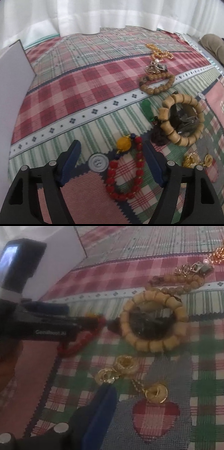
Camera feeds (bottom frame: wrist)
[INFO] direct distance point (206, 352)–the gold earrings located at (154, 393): 72 millimetres
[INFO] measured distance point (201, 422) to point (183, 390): 39 millimetres
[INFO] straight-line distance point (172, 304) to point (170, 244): 216 millimetres
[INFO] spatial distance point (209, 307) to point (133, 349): 112 millimetres
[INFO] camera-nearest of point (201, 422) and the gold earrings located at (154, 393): point (201, 422)
